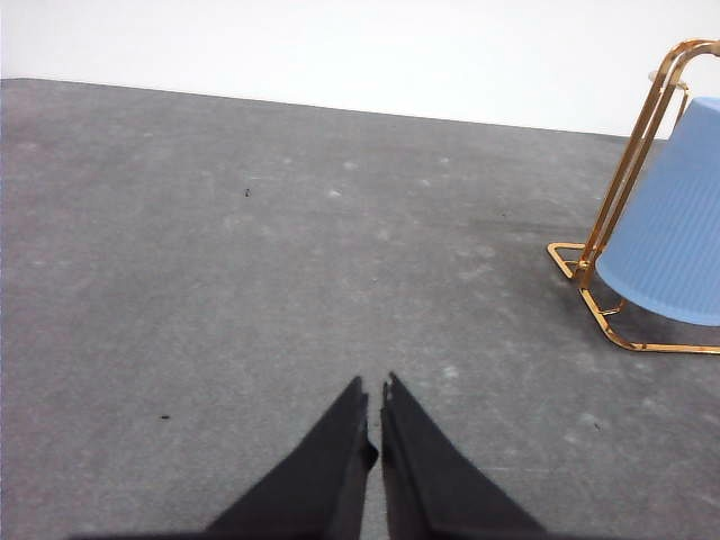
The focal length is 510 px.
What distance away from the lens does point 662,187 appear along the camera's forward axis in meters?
0.284

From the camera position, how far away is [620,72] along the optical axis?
0.681 meters

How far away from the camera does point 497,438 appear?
25.9 cm

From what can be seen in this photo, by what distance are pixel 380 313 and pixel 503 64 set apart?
0.479m

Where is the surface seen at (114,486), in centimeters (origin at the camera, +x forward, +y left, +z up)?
(21.4, 10.9, -9.1)

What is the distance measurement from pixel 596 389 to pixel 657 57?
0.563 meters

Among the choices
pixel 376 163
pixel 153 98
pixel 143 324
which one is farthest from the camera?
pixel 153 98

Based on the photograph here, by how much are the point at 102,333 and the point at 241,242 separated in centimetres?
12.4

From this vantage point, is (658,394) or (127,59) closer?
(658,394)

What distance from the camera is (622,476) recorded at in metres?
0.249

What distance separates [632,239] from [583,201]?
9.27 inches

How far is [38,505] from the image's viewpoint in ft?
0.667

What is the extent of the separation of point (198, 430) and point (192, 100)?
0.523 meters

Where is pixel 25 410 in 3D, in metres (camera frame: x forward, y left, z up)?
(0.241, 0.164, -0.066)

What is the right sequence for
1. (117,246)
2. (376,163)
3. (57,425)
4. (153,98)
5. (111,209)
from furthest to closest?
(153,98), (376,163), (111,209), (117,246), (57,425)

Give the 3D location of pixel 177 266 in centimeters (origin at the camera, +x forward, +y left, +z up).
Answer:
(35.0, 13.5, 0.2)

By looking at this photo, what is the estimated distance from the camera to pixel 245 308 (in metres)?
0.321

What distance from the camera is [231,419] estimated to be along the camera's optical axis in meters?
0.250

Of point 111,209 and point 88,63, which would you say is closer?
point 111,209

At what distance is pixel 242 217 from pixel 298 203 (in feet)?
0.181

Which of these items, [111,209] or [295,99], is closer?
[111,209]

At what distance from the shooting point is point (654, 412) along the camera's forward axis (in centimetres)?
28.8

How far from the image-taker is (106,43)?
63.8 cm
